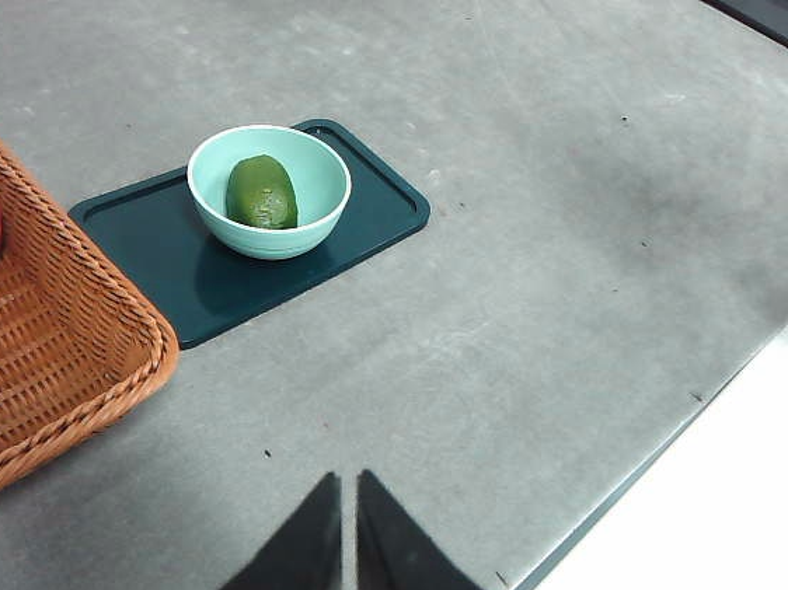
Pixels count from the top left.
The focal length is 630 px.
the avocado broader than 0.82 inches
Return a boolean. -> True
